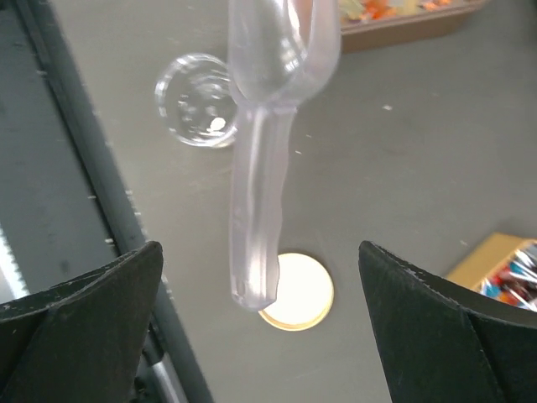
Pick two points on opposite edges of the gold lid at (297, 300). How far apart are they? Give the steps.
Real size ≈ 8.5 cm
Opposite edges: (287, 330), (313, 258)
Size in the image = √((313 - 287)² + (330 - 258)²) = 77 px
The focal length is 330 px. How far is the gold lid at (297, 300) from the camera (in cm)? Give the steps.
Depth = focal length · real size / size in the image = 330 · 8.5 / 77 = 36.4 cm
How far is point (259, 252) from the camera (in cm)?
17.2
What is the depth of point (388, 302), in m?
0.114
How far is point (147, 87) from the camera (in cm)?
36.2
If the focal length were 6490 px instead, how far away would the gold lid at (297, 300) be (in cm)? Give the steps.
Depth = focal length · real size / size in the image = 6490 · 8.5 / 77 = 716.4 cm
